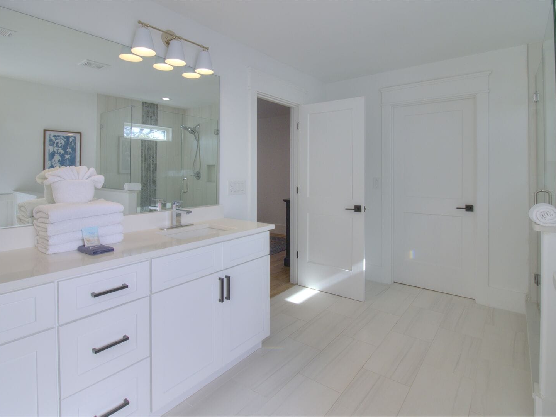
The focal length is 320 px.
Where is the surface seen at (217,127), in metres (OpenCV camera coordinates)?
(-0.47, -0.64, 2.52)

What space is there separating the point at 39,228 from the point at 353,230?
2.53 metres

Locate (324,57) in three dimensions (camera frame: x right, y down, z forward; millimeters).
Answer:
(450, -1450, 3100)

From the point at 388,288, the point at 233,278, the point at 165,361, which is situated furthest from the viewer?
the point at 388,288

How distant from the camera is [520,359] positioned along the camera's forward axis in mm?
2155

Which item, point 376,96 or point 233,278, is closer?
point 233,278

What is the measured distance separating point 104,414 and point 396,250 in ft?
10.3

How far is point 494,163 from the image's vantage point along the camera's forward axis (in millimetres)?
2990

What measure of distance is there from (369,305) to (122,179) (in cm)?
239

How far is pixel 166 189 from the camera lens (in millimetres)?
2173

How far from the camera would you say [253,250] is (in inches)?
81.7

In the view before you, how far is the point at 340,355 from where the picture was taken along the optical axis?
2.18 m

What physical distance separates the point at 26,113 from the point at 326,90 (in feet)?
10.5

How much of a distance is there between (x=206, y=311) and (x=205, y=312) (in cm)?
1

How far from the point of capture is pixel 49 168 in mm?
1602

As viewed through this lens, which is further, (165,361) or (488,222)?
(488,222)

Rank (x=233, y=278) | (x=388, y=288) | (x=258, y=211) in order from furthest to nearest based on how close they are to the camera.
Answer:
(x=258, y=211), (x=388, y=288), (x=233, y=278)

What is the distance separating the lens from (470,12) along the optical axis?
227cm

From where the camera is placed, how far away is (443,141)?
331cm

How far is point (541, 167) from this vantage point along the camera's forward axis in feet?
8.60

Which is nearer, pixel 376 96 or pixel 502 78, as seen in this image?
pixel 502 78

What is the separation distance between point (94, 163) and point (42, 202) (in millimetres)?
332

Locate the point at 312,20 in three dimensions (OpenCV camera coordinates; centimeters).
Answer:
(25, -138, 236)
